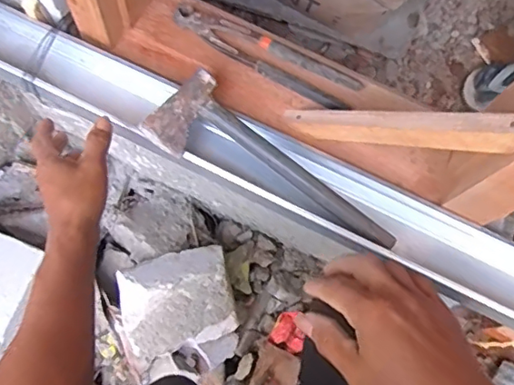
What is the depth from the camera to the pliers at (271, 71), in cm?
60.9
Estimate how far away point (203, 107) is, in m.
0.562
